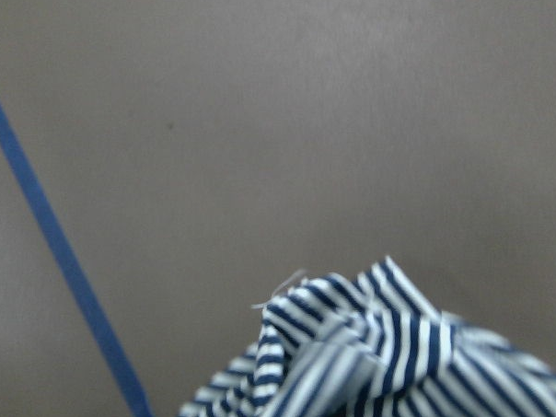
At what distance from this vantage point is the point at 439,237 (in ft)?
0.528

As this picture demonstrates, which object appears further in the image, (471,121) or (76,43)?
(76,43)

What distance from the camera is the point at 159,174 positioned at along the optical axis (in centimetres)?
19.1

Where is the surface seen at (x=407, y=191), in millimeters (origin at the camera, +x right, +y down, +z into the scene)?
(50, -6, 166)

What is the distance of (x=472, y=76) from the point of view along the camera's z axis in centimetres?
16.4

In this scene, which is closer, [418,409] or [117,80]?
[418,409]

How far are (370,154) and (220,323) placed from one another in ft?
0.304

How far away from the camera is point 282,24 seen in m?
0.185

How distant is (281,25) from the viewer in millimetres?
185

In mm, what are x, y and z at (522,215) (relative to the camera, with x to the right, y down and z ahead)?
(89, 3, 155)

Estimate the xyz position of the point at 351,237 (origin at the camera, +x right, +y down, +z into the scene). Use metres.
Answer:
(0.029, 0.012, 0.169)

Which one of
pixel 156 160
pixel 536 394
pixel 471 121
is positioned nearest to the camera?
pixel 536 394

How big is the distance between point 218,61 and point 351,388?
14.4 cm

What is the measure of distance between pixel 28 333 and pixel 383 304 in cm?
16.1

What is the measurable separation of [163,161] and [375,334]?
0.115m

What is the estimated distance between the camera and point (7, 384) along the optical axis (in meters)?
0.196

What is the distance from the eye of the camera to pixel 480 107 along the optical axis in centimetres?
16.2

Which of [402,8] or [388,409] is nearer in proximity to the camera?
[388,409]

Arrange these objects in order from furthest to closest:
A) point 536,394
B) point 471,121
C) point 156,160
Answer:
point 156,160 → point 471,121 → point 536,394

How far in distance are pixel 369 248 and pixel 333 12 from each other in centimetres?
10.0

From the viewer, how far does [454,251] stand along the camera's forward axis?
15.9 cm

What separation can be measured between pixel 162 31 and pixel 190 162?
0.213ft

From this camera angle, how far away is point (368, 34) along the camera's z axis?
176 millimetres
